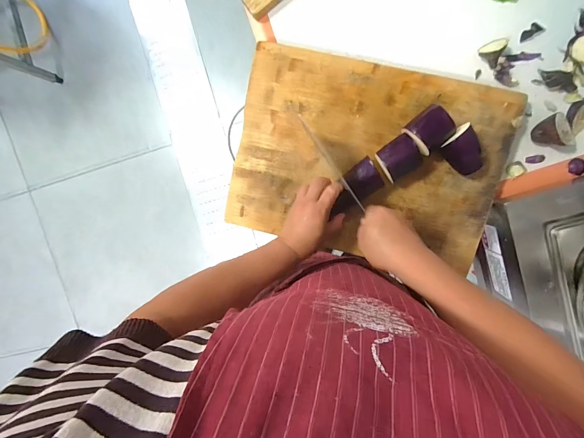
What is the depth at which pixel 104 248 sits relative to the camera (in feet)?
5.127

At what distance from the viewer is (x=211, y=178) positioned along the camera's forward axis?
140.8 cm

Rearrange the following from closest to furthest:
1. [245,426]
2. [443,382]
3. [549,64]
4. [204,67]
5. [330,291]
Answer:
1. [245,426]
2. [443,382]
3. [330,291]
4. [549,64]
5. [204,67]

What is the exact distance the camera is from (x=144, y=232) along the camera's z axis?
155.7 centimetres

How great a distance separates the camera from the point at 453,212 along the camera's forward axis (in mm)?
519

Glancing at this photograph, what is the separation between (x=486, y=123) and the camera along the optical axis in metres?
0.490

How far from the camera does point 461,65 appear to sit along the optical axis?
520mm

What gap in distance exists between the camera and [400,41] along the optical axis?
54.0 cm

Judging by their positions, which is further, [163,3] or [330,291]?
[163,3]

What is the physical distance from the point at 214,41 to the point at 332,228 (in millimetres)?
1244

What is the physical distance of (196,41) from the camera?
137.1 cm

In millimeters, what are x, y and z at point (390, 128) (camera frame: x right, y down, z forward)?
(169, -154, 511)

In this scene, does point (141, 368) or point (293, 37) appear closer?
point (141, 368)

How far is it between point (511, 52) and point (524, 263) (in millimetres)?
354

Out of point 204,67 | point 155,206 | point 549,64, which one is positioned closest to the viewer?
point 549,64

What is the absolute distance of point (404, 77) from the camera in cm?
49.5

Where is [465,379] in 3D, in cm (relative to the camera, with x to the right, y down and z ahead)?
(10.4, 9.6, 17.9)

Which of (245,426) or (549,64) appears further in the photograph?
(549,64)

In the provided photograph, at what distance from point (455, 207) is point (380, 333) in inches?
15.74

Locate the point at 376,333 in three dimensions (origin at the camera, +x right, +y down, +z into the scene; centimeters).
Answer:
(5.6, 7.6, 19.8)

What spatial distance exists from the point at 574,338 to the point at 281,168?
58.0 cm

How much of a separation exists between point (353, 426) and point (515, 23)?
0.649 m

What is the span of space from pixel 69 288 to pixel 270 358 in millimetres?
1847
